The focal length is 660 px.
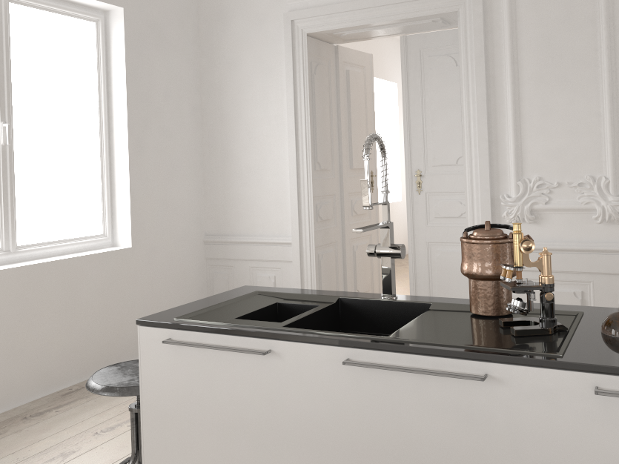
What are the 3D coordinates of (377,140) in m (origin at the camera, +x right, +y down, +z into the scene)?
(0.23, -0.31, 2.22)

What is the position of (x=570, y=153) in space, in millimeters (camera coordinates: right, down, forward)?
(1687, -510, 4200)

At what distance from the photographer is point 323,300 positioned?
2.37m

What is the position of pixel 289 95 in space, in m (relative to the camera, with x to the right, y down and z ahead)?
(-0.16, -1.07, 5.08)

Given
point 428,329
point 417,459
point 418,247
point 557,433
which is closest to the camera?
point 557,433

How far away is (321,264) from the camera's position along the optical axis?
5.33 m

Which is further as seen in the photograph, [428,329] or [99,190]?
[99,190]

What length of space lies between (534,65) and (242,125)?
7.70 ft

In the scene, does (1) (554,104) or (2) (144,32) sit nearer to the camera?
(1) (554,104)

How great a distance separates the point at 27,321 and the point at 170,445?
7.73 feet

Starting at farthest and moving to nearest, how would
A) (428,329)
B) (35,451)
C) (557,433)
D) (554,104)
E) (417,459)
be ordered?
(554,104), (35,451), (428,329), (417,459), (557,433)

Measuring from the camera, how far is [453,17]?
4655mm

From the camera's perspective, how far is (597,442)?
5.00 ft

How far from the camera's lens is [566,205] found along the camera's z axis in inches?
166

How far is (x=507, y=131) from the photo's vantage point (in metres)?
4.36

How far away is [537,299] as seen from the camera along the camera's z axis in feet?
14.4

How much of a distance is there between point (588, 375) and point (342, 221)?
4.20 meters

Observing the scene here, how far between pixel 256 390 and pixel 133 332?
125 inches

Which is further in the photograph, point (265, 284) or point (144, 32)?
point (265, 284)

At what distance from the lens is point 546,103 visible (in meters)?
4.23

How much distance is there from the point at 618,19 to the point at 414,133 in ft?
5.79

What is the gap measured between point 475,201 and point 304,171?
1.36 m

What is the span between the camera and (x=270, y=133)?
5.25 m
